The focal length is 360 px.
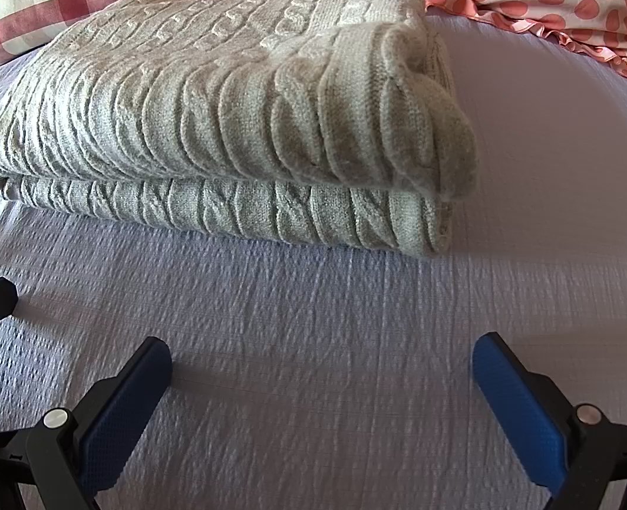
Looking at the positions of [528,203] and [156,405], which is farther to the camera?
[528,203]

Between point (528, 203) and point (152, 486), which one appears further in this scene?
point (528, 203)

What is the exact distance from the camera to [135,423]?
8.4 centimetres

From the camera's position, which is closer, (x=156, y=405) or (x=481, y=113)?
(x=156, y=405)

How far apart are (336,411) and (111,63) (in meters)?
0.148

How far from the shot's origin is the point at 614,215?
0.470 ft

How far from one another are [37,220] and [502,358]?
207 millimetres

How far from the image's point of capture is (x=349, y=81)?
74mm

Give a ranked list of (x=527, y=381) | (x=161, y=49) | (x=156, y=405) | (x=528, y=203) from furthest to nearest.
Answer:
(x=528, y=203), (x=161, y=49), (x=156, y=405), (x=527, y=381)

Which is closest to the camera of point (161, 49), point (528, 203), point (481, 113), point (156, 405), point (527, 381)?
point (527, 381)

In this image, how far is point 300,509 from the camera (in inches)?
3.54

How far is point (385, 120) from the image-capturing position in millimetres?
74

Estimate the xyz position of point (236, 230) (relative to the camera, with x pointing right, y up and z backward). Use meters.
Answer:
(-0.029, 0.009, -0.132)

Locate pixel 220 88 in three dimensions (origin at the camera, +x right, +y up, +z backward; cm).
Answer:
(-2.5, 4.3, -8.7)

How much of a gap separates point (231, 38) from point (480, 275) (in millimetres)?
140

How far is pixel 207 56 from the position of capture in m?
0.106

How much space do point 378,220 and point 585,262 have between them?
10.4 cm

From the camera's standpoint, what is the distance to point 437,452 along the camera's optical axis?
3.86 inches

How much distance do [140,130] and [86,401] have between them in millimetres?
77

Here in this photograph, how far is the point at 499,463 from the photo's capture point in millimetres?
93

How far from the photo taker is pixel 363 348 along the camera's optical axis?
116 mm

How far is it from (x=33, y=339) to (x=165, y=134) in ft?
0.342

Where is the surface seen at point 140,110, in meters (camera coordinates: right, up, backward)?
(-0.052, 0.042, -0.094)
